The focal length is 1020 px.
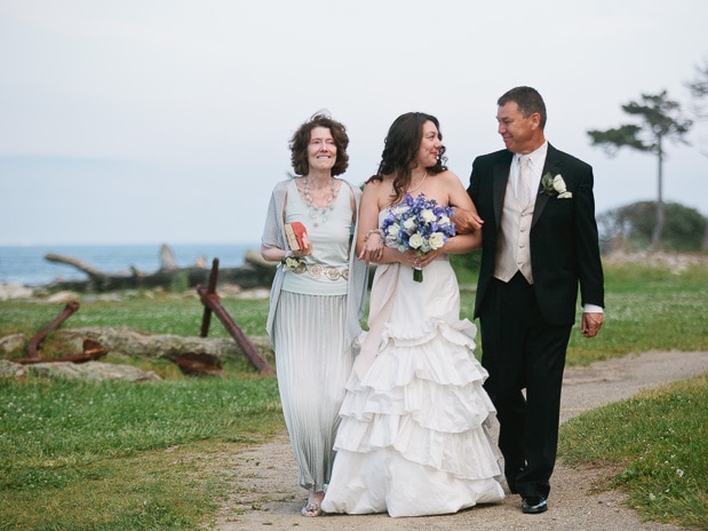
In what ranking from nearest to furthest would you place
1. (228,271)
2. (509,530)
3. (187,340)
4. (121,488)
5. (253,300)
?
1. (509,530)
2. (121,488)
3. (187,340)
4. (253,300)
5. (228,271)

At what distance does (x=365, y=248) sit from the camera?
748 centimetres

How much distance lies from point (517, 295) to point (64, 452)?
15.8ft

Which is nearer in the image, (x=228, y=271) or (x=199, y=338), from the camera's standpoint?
(x=199, y=338)

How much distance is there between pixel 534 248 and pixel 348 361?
1.65 meters

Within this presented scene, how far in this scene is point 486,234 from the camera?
748cm

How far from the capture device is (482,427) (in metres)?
7.36

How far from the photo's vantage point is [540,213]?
724 centimetres

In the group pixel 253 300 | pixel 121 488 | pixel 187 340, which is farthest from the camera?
pixel 253 300

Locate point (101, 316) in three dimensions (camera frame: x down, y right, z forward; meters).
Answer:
(1.27, -6.29, 25.49)

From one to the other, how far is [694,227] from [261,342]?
48224 mm

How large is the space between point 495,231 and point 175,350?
9.96 m

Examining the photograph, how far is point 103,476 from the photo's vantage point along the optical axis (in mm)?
8733

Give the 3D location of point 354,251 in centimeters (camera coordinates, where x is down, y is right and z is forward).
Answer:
(-11, 0, 776)

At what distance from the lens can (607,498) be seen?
7.24 meters

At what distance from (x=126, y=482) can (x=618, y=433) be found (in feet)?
13.8

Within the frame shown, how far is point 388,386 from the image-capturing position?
7201 millimetres

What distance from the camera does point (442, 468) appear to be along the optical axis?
712 cm

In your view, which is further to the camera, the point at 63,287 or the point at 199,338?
the point at 63,287

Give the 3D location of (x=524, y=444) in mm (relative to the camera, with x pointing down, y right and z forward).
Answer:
(1286, 1224, 7272)

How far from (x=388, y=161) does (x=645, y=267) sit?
32.1 m

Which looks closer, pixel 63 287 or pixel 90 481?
pixel 90 481

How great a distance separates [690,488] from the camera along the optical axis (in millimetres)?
6800
